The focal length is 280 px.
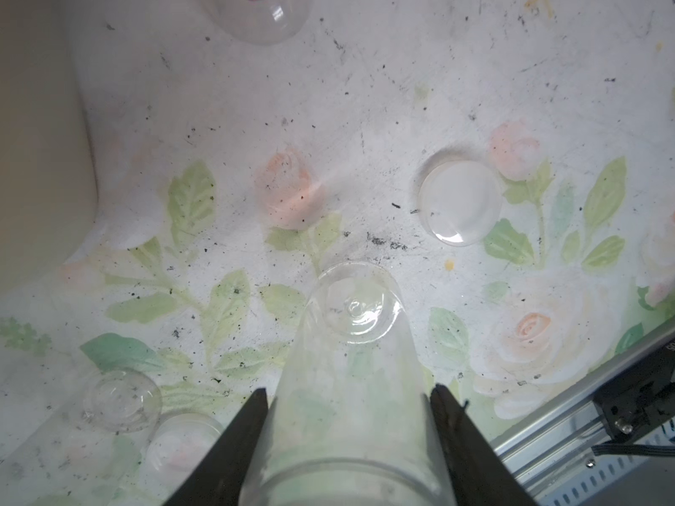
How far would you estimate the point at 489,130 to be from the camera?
19.0 cm

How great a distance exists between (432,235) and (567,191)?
0.110 meters

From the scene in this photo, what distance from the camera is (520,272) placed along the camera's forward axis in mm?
220

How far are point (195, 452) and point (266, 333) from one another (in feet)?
0.376

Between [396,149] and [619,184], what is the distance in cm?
18.0

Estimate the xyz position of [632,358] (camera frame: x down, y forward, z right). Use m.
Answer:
(0.091, 0.250, 0.274)

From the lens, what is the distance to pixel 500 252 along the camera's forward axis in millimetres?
214

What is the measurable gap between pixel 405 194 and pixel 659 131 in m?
0.200

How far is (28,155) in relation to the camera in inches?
5.10

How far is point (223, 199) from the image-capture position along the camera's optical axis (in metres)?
0.190

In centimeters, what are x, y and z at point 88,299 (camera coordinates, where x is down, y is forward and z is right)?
(2.9, 20.1, -16.6)

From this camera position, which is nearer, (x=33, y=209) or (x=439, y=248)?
(x=33, y=209)

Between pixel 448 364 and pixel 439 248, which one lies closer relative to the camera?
pixel 439 248

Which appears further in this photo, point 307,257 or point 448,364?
point 448,364

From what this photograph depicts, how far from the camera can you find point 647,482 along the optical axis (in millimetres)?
295

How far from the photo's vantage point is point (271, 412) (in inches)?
3.36

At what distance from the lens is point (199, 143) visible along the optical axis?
180 mm
